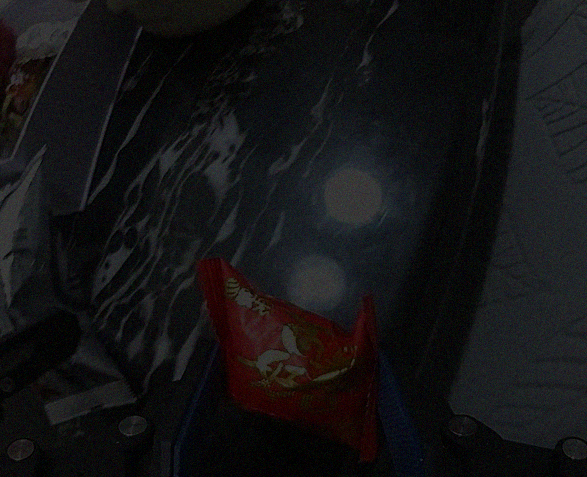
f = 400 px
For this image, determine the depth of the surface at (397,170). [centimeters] Estimated at 16.4cm.
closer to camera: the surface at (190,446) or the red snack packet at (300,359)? Going with the surface at (190,446).
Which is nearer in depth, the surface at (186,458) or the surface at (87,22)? I'd say the surface at (186,458).
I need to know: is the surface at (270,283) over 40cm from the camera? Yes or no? no
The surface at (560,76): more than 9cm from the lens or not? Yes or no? yes
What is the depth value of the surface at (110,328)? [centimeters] I'd say 17.3cm.
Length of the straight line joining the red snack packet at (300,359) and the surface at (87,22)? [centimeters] ~23.1cm
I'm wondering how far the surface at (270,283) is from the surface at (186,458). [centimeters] 9.5cm
